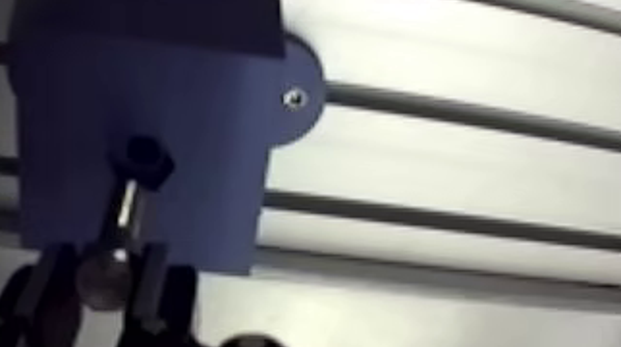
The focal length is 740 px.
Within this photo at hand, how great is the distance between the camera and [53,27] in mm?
192

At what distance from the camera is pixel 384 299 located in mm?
318

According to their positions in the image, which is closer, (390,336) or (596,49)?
(596,49)

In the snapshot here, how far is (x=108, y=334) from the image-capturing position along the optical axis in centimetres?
32.3

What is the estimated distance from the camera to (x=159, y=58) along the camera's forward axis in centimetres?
19.6

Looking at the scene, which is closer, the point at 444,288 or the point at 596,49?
the point at 596,49

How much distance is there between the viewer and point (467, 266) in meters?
0.326

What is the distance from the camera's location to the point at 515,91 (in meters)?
0.284

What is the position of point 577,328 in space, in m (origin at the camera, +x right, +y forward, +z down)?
(0.129, 0.333, 0.073)

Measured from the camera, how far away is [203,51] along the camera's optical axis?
0.196m

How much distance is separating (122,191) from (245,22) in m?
0.064

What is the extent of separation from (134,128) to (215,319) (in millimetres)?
138

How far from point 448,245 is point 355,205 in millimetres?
46

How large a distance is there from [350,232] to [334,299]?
31mm

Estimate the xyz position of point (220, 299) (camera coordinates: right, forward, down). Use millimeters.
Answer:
(-38, 314, 54)

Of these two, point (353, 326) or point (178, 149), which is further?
point (353, 326)

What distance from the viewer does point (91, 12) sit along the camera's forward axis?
0.208 m
